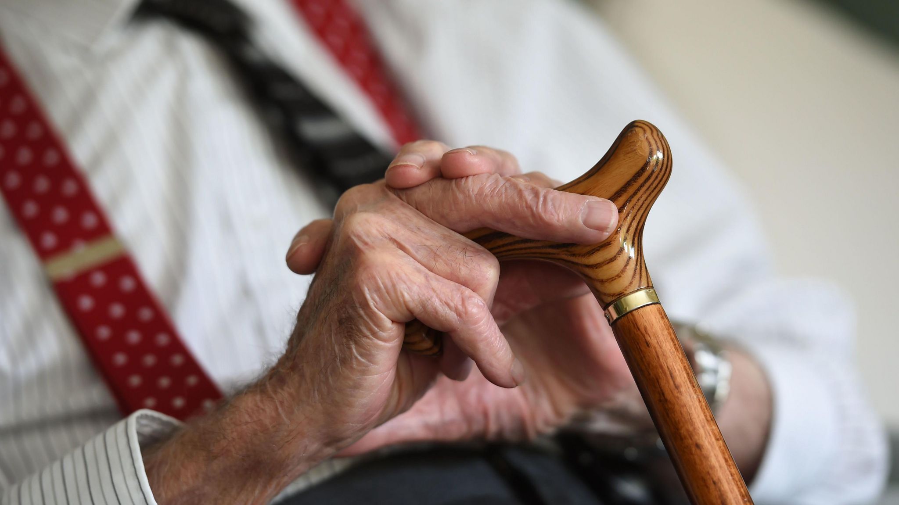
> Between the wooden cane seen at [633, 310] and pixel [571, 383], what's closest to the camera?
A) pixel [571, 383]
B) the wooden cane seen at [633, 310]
B) the wooden cane seen at [633, 310]
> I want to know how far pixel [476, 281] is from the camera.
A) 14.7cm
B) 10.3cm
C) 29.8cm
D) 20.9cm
C) 29.8cm
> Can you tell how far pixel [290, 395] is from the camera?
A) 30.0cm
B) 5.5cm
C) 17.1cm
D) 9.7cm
A) 30.0cm
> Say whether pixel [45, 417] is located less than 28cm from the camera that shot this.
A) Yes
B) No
B) No
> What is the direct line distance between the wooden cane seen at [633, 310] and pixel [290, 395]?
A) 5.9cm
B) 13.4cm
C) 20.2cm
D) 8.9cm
B) 13.4cm
